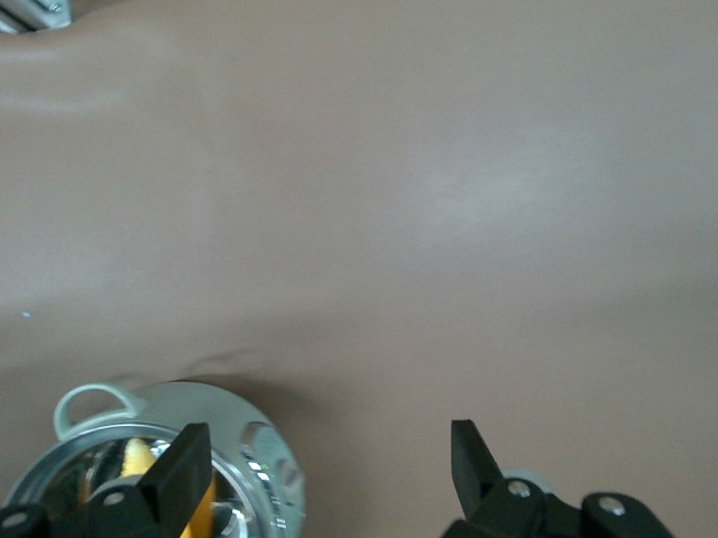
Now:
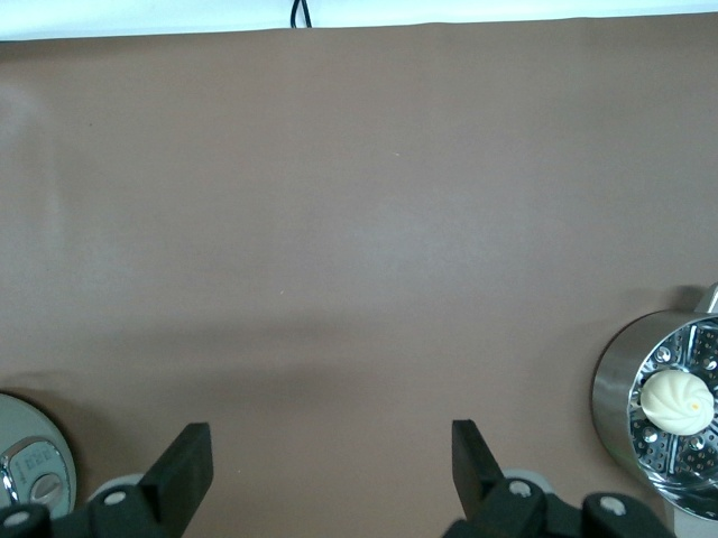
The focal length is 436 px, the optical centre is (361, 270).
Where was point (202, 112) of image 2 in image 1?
[361, 24]
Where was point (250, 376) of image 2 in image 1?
[464, 320]
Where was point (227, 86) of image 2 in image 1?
out of view
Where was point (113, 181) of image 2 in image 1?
[270, 121]
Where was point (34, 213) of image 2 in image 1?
[185, 174]
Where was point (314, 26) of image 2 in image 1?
out of view
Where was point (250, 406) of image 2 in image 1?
[468, 354]
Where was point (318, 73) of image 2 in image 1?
out of view
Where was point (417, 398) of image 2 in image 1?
[655, 315]
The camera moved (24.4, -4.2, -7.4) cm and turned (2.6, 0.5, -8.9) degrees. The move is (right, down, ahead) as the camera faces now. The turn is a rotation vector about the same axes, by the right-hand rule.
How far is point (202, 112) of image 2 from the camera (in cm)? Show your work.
Same point in image 1: (361, 24)
Lens distortion: small
With the camera's turn undone = (361, 24) rotated by (-2.6, -0.5, 8.9) degrees = (393, 52)
Parallax in x = 393 − 202 = 191 px
Pixels from centre = 393 − 361 = 32 px
Depth = (focal length × move right − pixels from centre × move ahead) ÷ parallax = (436 × 24.4 − 32 × (-7.4)) ÷ 191 = (10638.4 − (-236.8)) ÷ 191 = 10875.2 ÷ 191 = 56.9 cm
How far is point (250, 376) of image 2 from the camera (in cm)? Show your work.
Same point in image 1: (464, 320)
Lens distortion: small
With the camera's turn undone = (464, 320) rotated by (-2.6, -0.5, 8.9) degrees = (450, 355)
Parallax in x = 450 − 250 = 200 px
Pixels from centre = 450 − 361 = 89 px
Depth = (focal length × move right − pixels from centre × move ahead) ÷ parallax = (436 × 24.4 − 89 × (-7.4)) ÷ 200 = (10638.4 − (-658.6)) ÷ 200 = 11297 ÷ 200 = 56.5 cm
